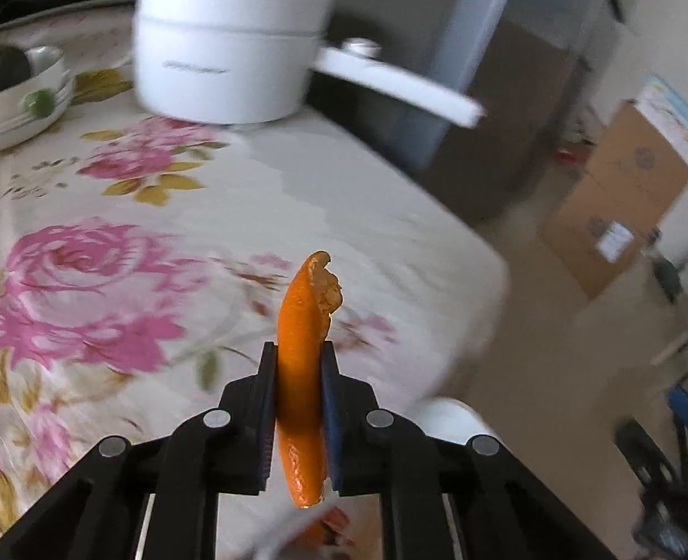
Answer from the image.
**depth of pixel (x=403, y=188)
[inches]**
About 14.1 in.

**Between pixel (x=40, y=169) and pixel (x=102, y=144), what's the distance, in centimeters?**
About 7.2 cm.

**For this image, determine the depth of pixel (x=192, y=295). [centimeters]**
About 20.1 cm.

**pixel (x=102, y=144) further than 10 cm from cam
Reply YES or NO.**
YES.

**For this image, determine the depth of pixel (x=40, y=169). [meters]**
About 0.215 m.

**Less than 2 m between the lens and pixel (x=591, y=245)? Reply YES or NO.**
YES.

